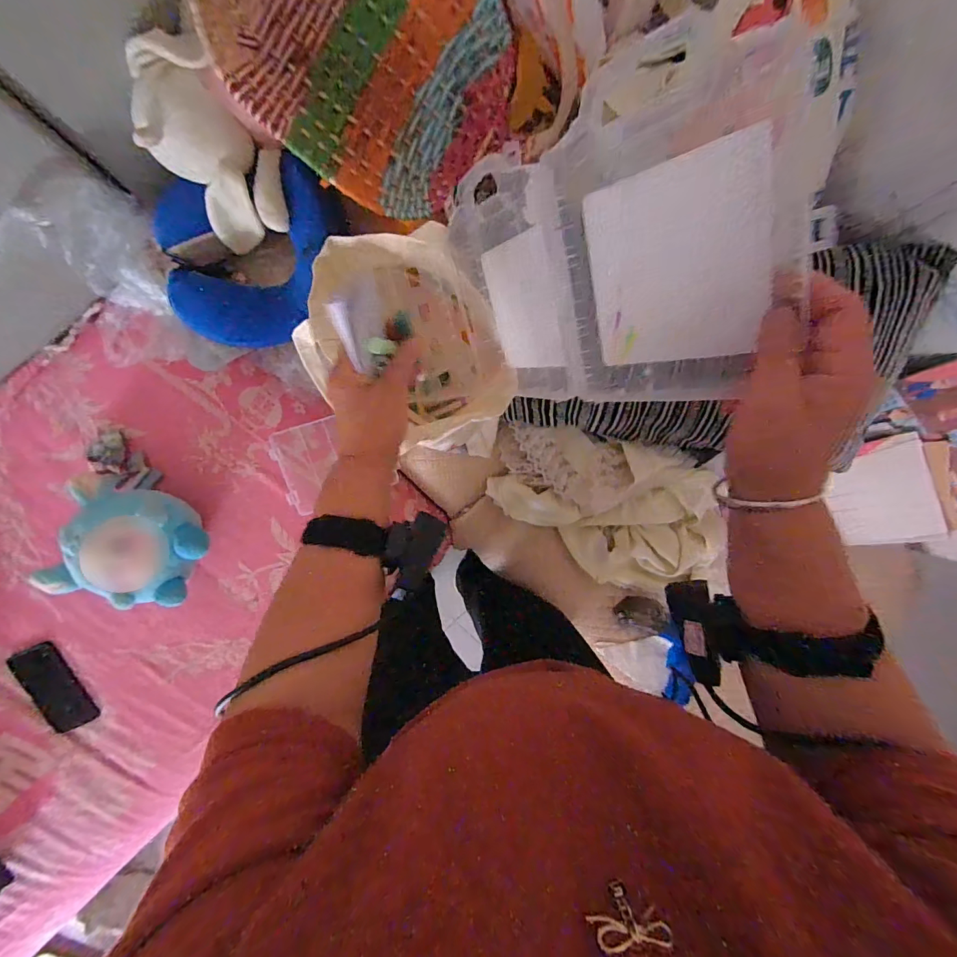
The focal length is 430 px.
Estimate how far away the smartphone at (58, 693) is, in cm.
72.2
